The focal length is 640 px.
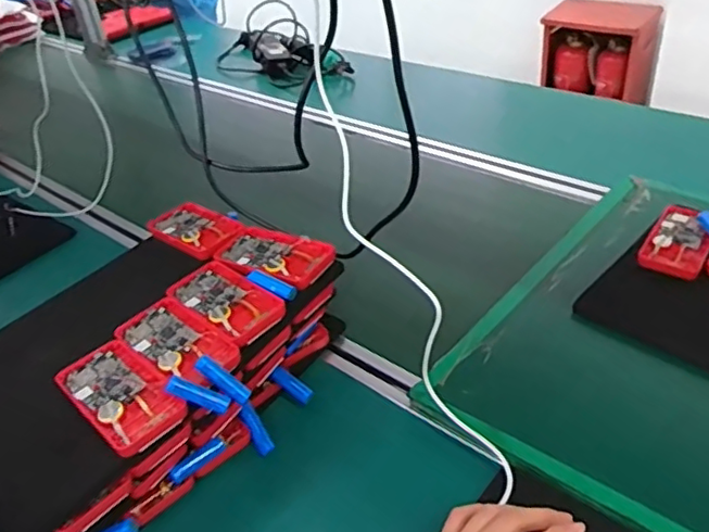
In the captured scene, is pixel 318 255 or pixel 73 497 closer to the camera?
pixel 73 497

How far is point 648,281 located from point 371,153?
1.750 ft

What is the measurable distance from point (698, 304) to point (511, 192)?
315 millimetres

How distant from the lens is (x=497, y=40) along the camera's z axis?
2556mm

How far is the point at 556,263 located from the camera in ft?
2.42

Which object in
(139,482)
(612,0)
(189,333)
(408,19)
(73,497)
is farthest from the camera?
(408,19)

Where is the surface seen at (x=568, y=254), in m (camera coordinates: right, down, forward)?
(0.253, -0.013, 0.751)

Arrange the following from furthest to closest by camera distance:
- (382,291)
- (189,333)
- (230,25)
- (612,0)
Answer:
1. (612,0)
2. (230,25)
3. (382,291)
4. (189,333)

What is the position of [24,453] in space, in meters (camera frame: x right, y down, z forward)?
(-0.268, 0.152, 0.516)

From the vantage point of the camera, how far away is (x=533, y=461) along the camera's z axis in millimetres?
533

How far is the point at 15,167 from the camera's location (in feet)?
4.16

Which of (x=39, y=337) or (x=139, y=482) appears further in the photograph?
(x=39, y=337)

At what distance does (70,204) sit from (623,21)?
1869 mm

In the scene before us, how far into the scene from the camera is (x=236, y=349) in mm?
547

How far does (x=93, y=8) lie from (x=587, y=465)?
1.58m

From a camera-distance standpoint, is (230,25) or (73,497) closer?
(73,497)

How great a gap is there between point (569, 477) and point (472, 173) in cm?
50.5

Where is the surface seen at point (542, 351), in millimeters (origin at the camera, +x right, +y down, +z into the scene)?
(189, 86, 640)

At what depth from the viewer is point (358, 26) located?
2260 mm

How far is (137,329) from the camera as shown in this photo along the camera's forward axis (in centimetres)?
58.3

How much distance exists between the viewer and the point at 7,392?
0.56 m

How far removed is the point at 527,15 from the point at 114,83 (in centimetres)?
160.4

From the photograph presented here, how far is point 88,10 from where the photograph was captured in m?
1.59
